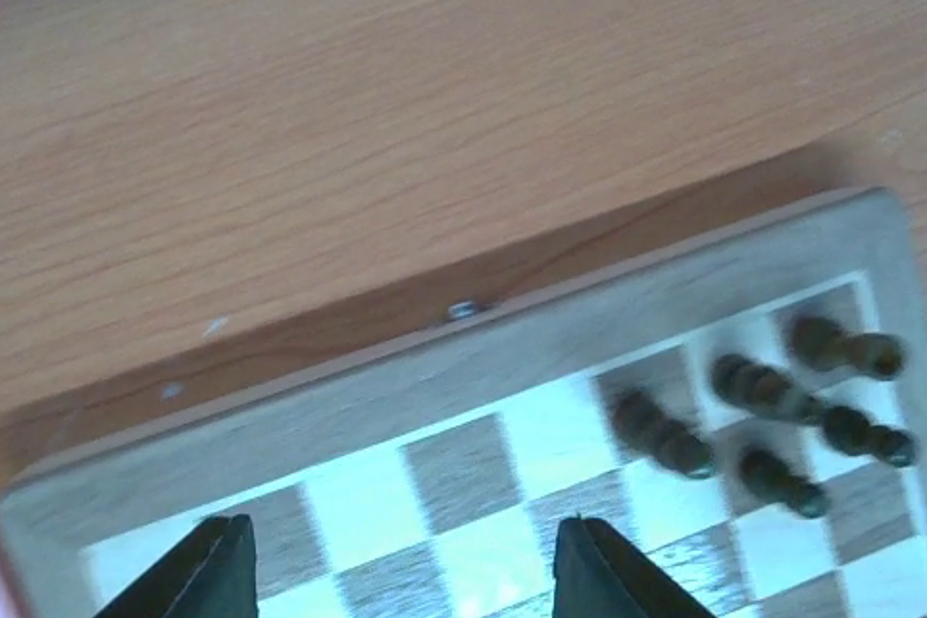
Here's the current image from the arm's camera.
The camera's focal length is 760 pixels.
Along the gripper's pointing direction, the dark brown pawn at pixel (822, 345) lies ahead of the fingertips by 12.5 centimeters.
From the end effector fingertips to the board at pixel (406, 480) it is 12.7 centimeters.
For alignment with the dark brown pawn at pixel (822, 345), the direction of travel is right.
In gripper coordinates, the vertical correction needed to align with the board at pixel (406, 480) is 7.1 centimeters down.
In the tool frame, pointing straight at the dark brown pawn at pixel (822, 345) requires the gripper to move down.
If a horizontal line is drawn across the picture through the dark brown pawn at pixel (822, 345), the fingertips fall below it.
